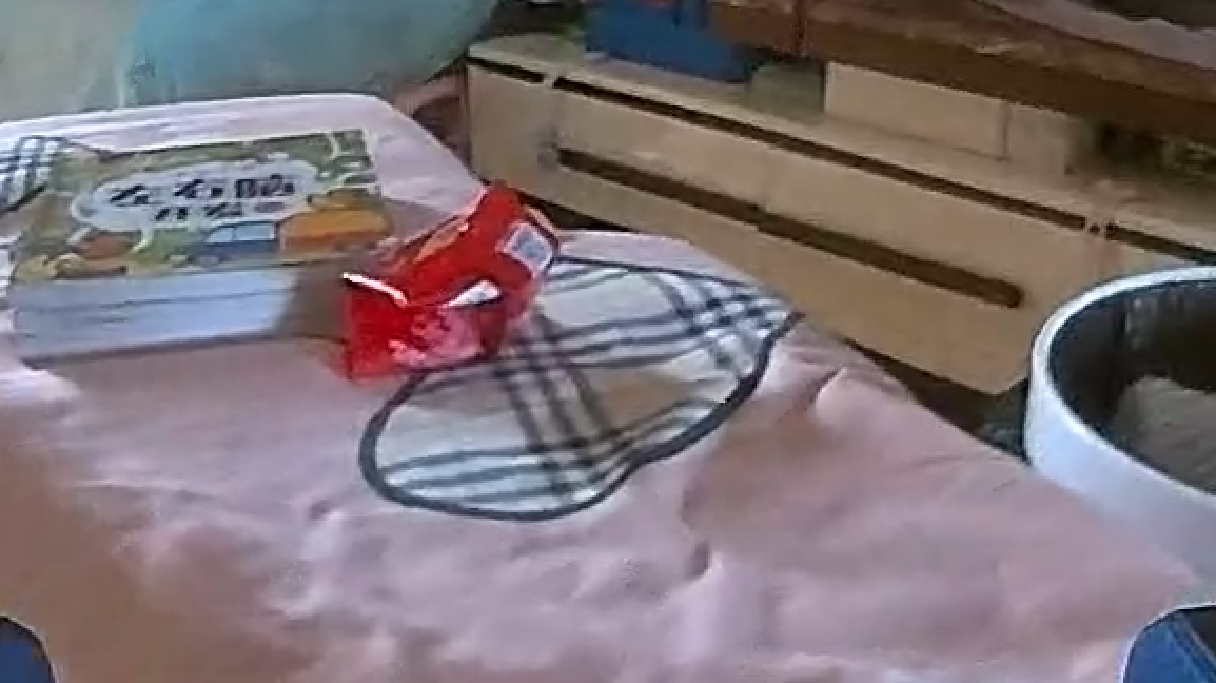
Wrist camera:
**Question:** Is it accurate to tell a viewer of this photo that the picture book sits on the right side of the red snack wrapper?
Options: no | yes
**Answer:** no

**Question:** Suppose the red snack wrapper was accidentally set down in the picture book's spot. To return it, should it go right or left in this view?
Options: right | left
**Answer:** right

